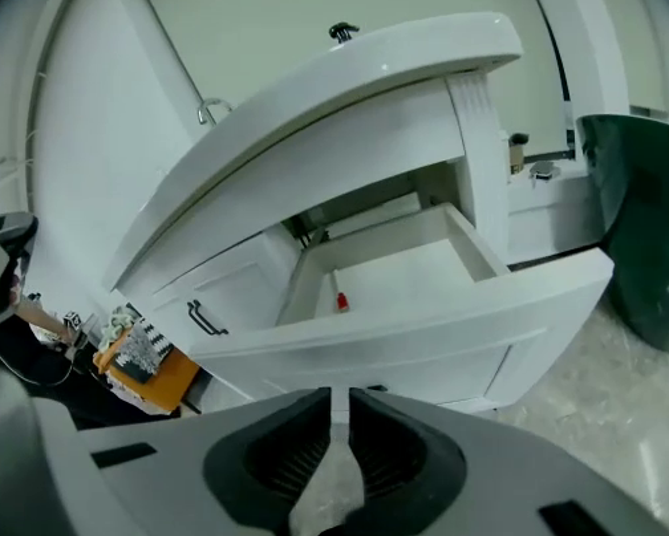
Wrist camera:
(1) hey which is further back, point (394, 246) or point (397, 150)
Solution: I'd go with point (394, 246).
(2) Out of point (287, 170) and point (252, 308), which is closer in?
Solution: Point (287, 170), it seems.
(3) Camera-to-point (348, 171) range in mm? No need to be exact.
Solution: The depth is 231 millimeters.
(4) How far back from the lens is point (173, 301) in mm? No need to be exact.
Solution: Somewhere near 449 millimeters.
